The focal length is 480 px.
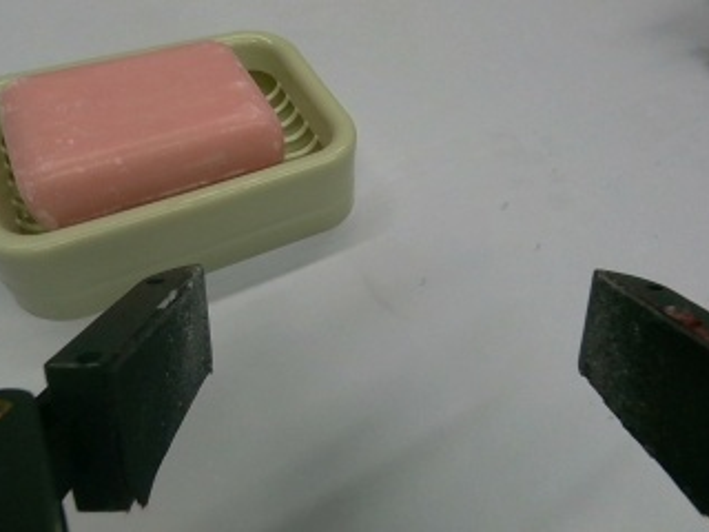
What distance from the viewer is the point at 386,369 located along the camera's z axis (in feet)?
0.50

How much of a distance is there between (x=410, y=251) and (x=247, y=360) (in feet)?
0.23

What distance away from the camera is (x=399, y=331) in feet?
0.52

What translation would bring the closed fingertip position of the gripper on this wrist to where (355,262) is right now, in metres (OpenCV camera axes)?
(-0.008, -0.008, 0.061)

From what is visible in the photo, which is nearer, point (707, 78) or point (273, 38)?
point (273, 38)

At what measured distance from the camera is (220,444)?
5.25 inches

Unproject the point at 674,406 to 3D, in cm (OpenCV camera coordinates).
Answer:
(4.8, 2.1, 7.2)

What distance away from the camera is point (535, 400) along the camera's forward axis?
151 mm

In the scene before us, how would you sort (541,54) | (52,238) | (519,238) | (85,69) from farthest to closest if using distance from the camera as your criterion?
(541,54) → (519,238) → (85,69) → (52,238)

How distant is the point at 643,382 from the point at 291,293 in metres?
0.11

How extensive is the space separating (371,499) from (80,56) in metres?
0.23

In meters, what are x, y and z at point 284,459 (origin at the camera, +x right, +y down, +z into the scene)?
(-0.019, 0.054, 0.133)

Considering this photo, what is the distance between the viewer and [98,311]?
0.15 meters

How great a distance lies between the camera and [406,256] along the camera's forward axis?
0.18 m

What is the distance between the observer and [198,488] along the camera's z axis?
4.98 inches

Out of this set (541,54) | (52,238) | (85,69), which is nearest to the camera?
(52,238)

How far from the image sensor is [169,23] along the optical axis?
0.810 ft

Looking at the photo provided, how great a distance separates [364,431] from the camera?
140 millimetres

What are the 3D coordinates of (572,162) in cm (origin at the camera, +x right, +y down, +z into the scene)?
(9.9, -4.7, 21.8)

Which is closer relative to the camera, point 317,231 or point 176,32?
point 317,231

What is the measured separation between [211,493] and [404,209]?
12.0 centimetres

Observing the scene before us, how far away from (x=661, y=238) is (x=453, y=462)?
0.13 metres

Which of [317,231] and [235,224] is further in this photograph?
[317,231]

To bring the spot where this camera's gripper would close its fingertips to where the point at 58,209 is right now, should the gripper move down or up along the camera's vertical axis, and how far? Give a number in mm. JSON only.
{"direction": "up", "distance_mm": 22}

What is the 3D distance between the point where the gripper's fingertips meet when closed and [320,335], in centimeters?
5.0

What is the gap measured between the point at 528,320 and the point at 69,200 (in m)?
0.15

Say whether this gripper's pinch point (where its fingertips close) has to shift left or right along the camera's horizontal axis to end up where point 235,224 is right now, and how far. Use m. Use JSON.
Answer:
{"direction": "left", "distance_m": 0.047}
